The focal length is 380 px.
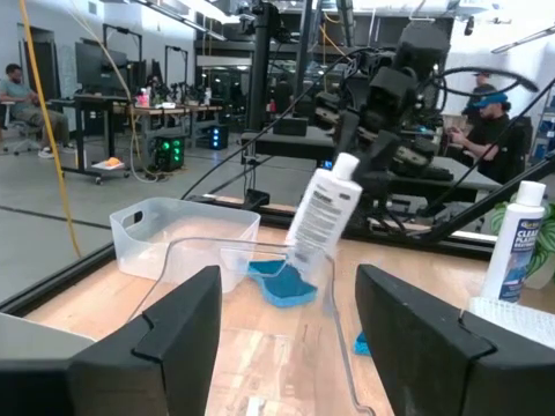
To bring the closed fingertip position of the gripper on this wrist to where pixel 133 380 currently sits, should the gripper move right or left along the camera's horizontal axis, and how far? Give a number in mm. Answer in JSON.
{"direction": "left", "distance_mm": 21}

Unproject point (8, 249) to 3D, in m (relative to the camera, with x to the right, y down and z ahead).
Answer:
(-1.775, 0.271, 2.332)

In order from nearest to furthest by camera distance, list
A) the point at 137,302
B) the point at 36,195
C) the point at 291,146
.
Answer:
the point at 137,302 < the point at 291,146 < the point at 36,195

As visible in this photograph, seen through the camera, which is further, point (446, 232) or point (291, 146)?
point (291, 146)

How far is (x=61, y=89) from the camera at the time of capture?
4334 millimetres

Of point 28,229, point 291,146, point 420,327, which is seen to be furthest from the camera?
point 28,229

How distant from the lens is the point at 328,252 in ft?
1.694

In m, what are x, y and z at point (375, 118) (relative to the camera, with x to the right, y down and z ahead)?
(0.131, -0.121, 0.519)

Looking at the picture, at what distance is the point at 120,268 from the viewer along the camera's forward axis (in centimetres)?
52.0

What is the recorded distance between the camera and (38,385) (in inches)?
1.31

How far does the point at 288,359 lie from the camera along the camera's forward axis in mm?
384

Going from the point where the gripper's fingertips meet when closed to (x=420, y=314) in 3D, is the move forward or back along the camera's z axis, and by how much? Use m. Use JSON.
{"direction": "back", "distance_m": 0.035}

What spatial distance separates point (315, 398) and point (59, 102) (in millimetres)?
4682

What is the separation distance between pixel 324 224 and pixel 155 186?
391.6 centimetres

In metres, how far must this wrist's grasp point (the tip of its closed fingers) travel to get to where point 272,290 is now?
0.403

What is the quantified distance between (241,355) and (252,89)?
0.997 metres

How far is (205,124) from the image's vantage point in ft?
17.687

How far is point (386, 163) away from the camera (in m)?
0.532

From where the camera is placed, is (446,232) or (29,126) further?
(29,126)

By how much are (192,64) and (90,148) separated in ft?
5.829

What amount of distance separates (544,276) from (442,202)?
1.857ft

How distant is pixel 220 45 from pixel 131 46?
1.169m

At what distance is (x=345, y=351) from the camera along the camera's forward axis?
0.407 metres

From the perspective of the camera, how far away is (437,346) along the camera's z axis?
0.069 m

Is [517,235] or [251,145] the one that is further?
[251,145]

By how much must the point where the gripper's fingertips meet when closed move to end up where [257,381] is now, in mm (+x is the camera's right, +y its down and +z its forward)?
(-22, 143, 238)

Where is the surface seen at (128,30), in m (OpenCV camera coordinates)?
(-1.927, -2.296, 4.713)
